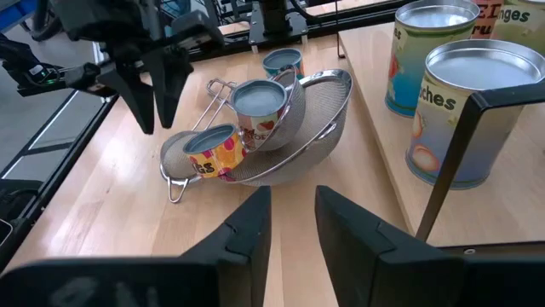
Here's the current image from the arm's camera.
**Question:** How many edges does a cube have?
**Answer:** A cube has 12 edges.

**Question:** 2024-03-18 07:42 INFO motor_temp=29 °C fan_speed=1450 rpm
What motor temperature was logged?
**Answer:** The logged motor temperature was 29 °C.

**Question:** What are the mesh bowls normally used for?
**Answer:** Straining or sifting food

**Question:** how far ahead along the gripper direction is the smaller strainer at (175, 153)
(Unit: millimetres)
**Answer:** around 233 millimetres

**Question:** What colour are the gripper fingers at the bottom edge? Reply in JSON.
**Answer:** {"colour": "black"}

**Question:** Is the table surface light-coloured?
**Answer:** Yes, it is.

